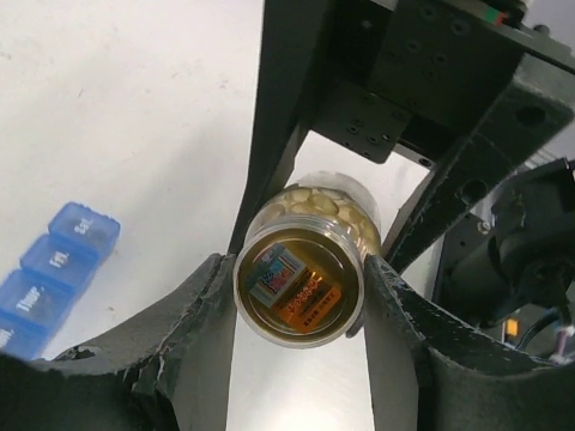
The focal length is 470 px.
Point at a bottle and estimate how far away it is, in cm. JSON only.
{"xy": [298, 278], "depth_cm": 13.8}
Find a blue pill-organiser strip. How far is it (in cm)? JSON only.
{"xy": [30, 305], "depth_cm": 27.0}
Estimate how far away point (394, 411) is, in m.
0.097
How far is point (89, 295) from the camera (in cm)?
30.7
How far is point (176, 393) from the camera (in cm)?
7.8
